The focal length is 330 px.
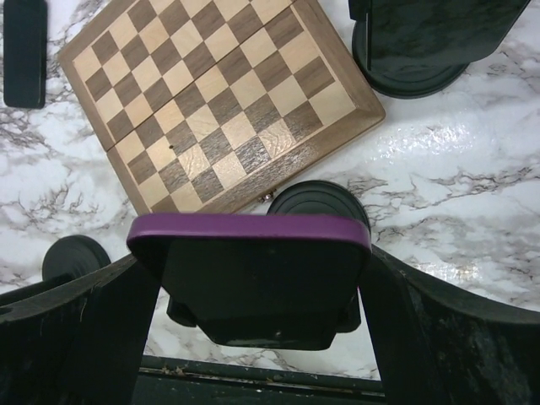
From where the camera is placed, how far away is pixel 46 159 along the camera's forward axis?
458 mm

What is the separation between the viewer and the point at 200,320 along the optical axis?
0.512ft

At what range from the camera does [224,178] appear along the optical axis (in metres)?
0.355

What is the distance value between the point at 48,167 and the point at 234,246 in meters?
0.481

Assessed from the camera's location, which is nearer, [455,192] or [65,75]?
[455,192]

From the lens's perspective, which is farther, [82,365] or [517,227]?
[517,227]

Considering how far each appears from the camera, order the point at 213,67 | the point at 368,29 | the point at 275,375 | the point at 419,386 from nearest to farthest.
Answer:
the point at 419,386
the point at 368,29
the point at 213,67
the point at 275,375

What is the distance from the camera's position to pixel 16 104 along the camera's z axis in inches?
18.15

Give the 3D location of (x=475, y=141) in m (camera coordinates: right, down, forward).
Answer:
(0.189, -0.059, 0.306)

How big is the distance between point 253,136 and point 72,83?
248 mm

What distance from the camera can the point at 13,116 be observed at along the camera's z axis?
470mm

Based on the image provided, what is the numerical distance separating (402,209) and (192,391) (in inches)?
13.33

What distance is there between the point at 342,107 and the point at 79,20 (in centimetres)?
36.8

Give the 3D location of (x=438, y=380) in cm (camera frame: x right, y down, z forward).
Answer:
(3.7, 3.9, 7.3)

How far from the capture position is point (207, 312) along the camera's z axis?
145mm

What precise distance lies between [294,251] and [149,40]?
0.371 m

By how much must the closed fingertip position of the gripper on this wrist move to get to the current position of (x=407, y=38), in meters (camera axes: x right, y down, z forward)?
(0.076, -0.106, 0.022)

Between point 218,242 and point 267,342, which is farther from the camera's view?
point 267,342

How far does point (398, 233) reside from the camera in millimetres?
331

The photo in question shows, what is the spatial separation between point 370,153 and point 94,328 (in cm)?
29.6

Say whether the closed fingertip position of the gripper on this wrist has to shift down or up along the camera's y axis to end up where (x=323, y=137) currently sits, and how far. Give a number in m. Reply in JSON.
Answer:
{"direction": "up", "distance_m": 0.085}

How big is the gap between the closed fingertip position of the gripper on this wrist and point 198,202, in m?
0.230

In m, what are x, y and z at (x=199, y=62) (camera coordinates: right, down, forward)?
(-0.078, -0.152, 0.353)

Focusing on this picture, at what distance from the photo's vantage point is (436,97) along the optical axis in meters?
0.313

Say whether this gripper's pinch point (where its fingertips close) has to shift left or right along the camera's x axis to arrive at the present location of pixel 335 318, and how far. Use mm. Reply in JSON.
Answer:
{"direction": "right", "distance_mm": 33}

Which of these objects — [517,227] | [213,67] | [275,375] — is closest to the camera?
[517,227]

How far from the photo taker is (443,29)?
16.5 cm
